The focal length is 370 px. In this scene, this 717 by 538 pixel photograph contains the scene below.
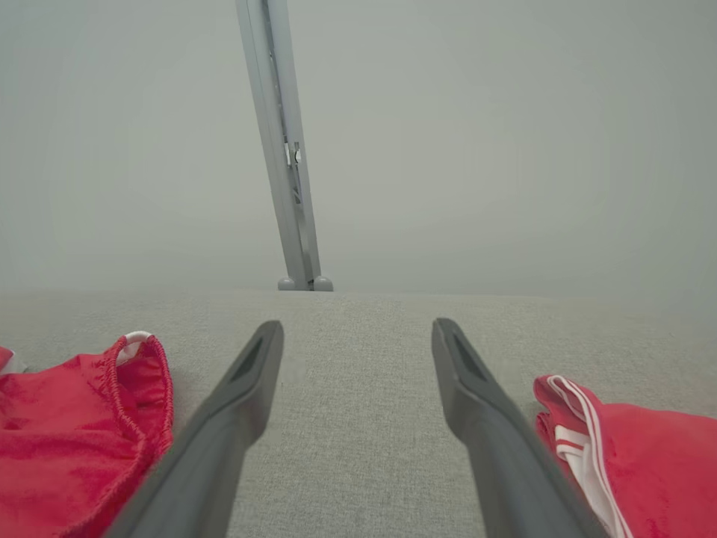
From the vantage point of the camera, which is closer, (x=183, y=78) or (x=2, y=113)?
(x=183, y=78)

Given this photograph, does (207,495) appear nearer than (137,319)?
Yes

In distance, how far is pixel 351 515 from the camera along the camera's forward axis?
0.657 ft

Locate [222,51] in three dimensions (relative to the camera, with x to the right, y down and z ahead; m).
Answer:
(-0.222, -0.351, 0.613)

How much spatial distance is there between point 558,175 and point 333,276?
1.438ft

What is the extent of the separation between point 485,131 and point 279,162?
0.353 metres

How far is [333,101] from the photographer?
2.044ft

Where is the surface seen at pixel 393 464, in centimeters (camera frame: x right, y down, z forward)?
(2.2, 12.6, 22.8)

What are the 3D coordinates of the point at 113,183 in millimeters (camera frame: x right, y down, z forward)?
(-498, -174, 744)

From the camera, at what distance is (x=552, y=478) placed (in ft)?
0.194

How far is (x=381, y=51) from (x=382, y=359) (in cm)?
48.5

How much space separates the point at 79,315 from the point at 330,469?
0.389 meters

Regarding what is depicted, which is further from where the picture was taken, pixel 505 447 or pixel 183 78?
pixel 183 78

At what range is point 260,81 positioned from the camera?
62.4cm

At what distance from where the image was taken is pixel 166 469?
5.9cm

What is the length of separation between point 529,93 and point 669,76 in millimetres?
186

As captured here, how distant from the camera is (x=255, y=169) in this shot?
686 millimetres

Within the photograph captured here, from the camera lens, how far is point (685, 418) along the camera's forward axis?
230 millimetres

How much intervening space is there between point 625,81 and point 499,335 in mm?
448

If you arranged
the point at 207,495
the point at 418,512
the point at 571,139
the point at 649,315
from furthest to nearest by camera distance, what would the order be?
the point at 571,139 > the point at 649,315 > the point at 418,512 > the point at 207,495

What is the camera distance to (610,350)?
12.91 inches

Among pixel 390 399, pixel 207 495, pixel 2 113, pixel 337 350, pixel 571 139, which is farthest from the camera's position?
pixel 2 113

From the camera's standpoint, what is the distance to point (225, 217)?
0.734 m
